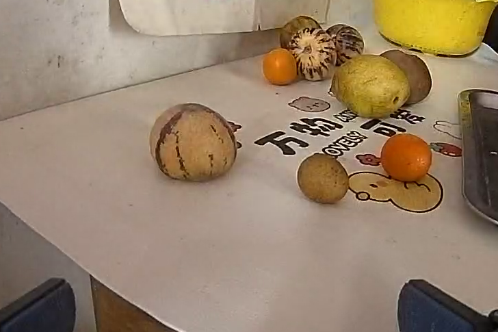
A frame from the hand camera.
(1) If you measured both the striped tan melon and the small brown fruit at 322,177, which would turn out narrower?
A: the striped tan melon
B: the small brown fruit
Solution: B
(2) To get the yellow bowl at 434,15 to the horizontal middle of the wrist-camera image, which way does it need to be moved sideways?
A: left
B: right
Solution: A
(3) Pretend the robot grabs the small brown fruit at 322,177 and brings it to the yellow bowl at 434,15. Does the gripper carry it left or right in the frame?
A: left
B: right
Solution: B
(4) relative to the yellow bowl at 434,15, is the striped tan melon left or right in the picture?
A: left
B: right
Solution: A
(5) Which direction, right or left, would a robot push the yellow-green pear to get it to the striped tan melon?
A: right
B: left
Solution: B
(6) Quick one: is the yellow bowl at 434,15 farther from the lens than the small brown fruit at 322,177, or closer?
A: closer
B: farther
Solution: B
